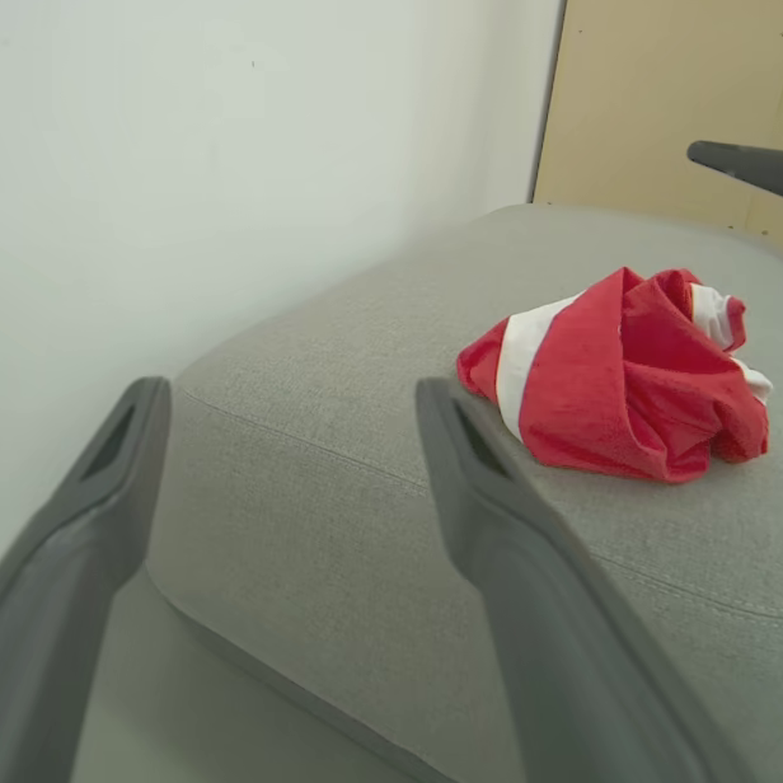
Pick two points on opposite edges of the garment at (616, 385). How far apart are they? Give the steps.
True span ~ 12.9 cm
Edges: (583, 292), (649, 478)
Apparent span = sqrt((649 - 583)**2 + (478 - 292)**2) = 197 px
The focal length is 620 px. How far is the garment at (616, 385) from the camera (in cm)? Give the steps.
Distance from the camera = focal length * true span / apparent span = 620 * 12.9 / 197 = 40.6 cm
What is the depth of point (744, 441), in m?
0.39
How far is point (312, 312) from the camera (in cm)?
67.1
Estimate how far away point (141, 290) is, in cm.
76.7
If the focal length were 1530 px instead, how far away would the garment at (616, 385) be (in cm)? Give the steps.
Distance from the camera = focal length * true span / apparent span = 1530 * 12.9 / 197 = 100.2 cm
